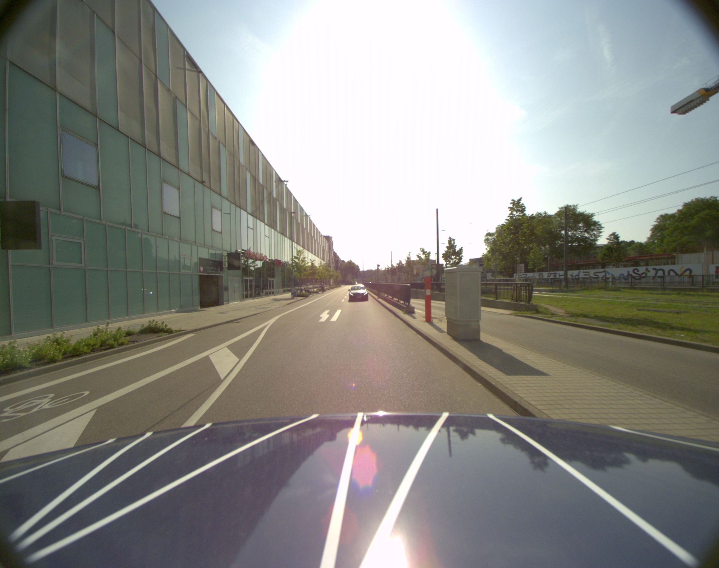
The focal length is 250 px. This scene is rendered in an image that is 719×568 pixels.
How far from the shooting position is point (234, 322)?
515 inches

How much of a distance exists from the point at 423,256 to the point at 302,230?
2822 cm

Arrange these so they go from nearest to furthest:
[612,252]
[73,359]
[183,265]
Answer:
1. [73,359]
2. [183,265]
3. [612,252]

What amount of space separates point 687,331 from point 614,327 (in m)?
1.40

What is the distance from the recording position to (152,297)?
1383cm

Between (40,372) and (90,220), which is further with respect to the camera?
(90,220)

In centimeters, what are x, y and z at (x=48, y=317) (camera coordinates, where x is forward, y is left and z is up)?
(918, 1136, -112)

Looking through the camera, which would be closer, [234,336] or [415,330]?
[415,330]

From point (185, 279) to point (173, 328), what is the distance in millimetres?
6820

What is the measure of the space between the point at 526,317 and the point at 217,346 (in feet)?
37.0

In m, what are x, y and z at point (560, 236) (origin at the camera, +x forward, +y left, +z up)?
(65.29, -51.66, 13.05)

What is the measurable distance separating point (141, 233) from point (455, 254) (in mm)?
22829

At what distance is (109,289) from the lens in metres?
11.5

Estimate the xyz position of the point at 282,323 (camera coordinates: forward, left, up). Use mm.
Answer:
(12170, 3796, -1758)

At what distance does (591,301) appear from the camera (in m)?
14.4

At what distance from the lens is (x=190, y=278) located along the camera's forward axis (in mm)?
16994

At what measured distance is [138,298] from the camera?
12.9 metres

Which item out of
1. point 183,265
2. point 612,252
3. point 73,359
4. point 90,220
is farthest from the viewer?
point 612,252

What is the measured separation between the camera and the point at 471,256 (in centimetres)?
5476

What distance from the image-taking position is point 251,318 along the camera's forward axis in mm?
15044

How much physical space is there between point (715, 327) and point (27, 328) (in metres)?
21.3

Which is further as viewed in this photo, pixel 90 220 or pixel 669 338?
pixel 90 220

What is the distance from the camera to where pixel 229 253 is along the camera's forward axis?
73.1ft
